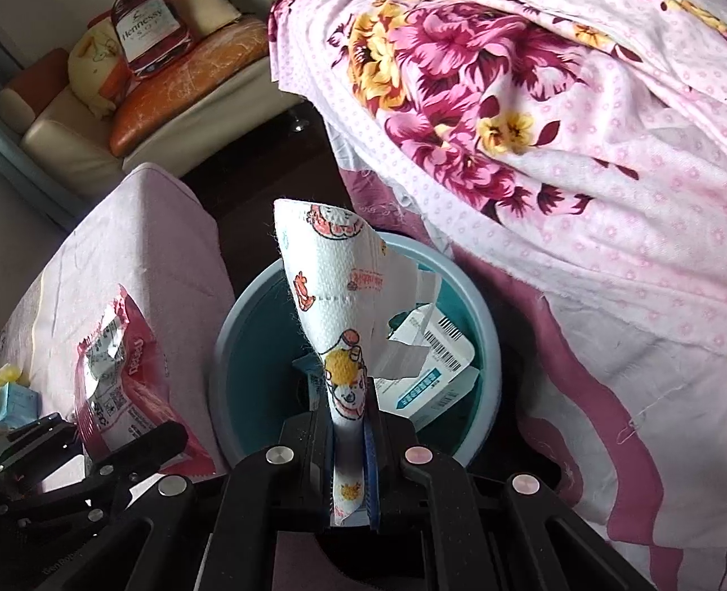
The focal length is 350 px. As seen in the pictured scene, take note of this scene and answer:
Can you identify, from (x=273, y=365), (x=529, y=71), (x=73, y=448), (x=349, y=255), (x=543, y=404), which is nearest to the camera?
(x=349, y=255)

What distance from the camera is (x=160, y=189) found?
0.41m

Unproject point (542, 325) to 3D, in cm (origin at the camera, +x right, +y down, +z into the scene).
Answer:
(13.2, 2.2, 23.1)

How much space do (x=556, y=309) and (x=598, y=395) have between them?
0.231ft

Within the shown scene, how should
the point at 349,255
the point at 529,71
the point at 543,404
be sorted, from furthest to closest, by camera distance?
the point at 543,404, the point at 529,71, the point at 349,255

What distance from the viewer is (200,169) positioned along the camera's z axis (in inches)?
46.01

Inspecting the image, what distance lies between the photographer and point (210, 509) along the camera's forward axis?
64 mm

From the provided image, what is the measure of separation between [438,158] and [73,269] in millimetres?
467

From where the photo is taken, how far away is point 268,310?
0.32 m

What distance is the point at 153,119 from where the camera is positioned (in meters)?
0.82

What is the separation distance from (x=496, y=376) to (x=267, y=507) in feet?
0.61

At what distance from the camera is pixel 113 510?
0.09 meters

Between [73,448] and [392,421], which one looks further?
[73,448]

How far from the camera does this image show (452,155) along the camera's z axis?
0.22 metres

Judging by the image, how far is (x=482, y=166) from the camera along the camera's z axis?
201mm

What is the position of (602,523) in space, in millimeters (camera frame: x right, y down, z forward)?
(203, 187, 189)

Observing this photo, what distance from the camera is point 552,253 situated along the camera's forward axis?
0.16 meters

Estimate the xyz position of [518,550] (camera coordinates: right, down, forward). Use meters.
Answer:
(0.033, 0.051, 0.051)

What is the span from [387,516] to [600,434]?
9.30 inches

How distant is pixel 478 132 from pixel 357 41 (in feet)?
0.65

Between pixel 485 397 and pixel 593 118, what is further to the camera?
pixel 485 397

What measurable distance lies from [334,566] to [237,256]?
919 mm

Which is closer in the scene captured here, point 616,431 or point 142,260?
point 616,431
